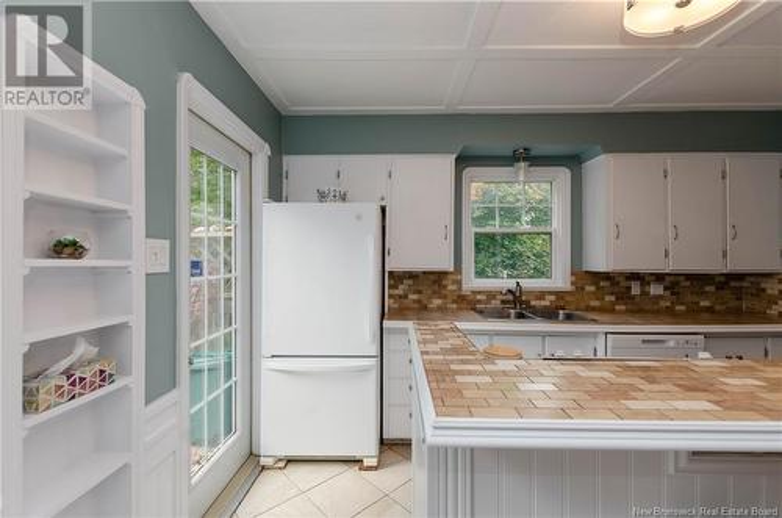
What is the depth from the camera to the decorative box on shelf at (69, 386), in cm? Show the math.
Edges: (22, 399), (116, 373)
Physical size across the line of sight ≈ 24.4 cm
Apparent size = sqrt((116 - 22)^2 + (399 - 373)^2) = 98 px
Focal length ≈ 410 px
Distance = focal length * physical size / apparent size = 410 * 24.4 / 98 = 102.1 cm
